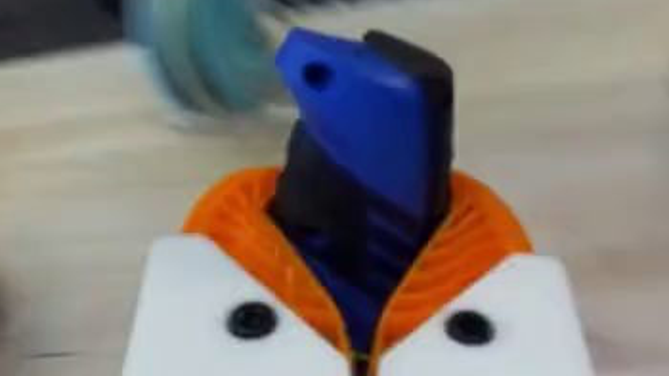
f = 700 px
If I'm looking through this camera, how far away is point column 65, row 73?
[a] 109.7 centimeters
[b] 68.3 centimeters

b

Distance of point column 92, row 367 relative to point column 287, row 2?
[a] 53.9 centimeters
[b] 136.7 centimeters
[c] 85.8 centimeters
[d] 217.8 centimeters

b

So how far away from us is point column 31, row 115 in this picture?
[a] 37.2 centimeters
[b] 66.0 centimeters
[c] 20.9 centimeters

b

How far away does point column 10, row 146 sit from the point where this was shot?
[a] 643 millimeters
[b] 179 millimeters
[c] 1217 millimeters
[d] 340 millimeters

a

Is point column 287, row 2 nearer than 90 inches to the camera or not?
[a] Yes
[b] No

a

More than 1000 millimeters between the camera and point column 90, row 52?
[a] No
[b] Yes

a

